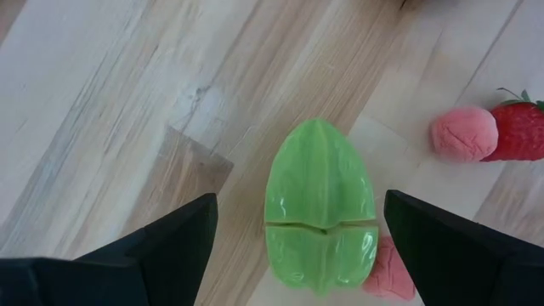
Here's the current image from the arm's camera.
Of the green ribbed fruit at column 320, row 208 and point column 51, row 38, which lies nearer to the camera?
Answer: The green ribbed fruit at column 320, row 208 is nearer.
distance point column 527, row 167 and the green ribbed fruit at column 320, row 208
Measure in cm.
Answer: 13.4 centimeters or so.
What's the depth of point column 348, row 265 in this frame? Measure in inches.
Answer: 4.5 inches, roughly.
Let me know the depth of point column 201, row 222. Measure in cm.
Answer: Approximately 8.9 centimeters.
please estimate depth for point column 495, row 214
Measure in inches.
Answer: That's 6.1 inches.
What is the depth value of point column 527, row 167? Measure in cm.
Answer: 15.5 centimeters.
